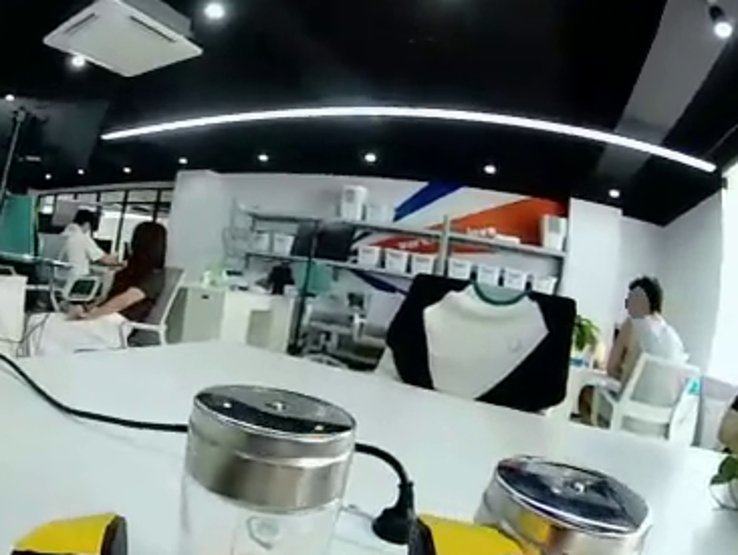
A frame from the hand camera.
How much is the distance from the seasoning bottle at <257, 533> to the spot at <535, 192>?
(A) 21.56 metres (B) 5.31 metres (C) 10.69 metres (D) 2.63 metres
B
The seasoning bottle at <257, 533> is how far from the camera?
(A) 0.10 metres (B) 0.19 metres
A
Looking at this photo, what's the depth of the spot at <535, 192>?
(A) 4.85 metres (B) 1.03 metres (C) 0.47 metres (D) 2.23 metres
A
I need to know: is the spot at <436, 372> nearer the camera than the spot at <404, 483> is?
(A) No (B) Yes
A
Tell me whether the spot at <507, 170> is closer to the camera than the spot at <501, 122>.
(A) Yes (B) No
B
